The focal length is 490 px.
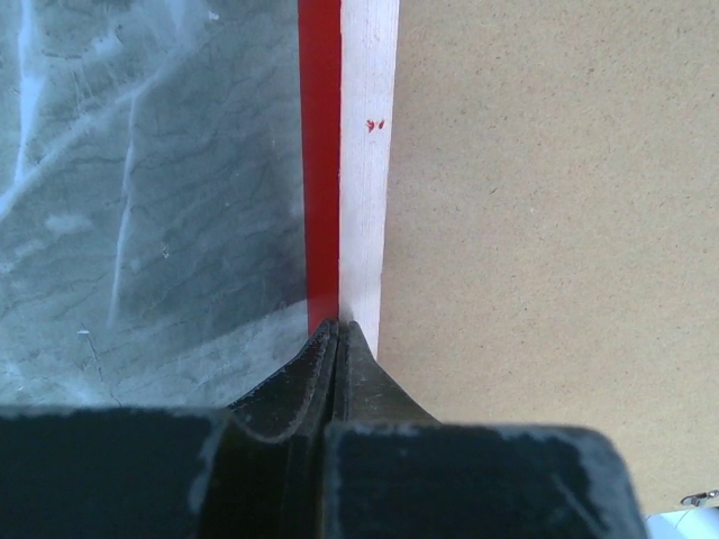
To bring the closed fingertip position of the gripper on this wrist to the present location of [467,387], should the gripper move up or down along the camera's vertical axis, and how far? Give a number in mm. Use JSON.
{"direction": "down", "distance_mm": 32}

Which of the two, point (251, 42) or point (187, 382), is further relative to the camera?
point (187, 382)

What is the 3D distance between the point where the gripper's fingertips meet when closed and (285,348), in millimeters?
29

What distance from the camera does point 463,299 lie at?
18.1 cm

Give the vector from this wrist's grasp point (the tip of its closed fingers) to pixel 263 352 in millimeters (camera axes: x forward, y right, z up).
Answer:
(14, -27, -9)

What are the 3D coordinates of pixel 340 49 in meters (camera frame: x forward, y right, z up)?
(0.117, -0.004, 0.053)

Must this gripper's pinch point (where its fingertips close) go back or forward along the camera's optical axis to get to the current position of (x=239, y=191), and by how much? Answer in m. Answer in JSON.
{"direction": "back", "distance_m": 0.018}

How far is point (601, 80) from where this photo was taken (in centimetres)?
15.2

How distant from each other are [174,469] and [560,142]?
0.159m

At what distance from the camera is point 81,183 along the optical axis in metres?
0.109

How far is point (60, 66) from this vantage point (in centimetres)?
9.7

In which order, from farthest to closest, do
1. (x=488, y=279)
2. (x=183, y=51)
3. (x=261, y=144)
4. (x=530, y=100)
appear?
1. (x=488, y=279)
2. (x=530, y=100)
3. (x=261, y=144)
4. (x=183, y=51)

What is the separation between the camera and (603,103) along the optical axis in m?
0.156

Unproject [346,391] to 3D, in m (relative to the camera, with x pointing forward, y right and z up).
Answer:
(0.089, -0.002, -0.022)

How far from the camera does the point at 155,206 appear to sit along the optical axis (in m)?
0.121

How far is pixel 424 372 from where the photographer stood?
0.193 metres

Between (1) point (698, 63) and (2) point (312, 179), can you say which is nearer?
(2) point (312, 179)

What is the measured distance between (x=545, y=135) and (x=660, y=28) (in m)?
0.047

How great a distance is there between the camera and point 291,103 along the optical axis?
0.127 metres

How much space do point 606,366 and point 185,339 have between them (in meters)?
0.183

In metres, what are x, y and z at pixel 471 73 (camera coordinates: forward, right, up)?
(0.139, 0.032, 0.056)

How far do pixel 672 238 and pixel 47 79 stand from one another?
0.696ft

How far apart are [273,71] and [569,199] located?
0.110m

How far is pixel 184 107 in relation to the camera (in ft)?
0.372

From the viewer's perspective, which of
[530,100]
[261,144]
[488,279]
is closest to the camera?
[261,144]

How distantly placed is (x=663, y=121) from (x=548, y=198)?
1.84 inches

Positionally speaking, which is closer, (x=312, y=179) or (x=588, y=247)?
(x=312, y=179)
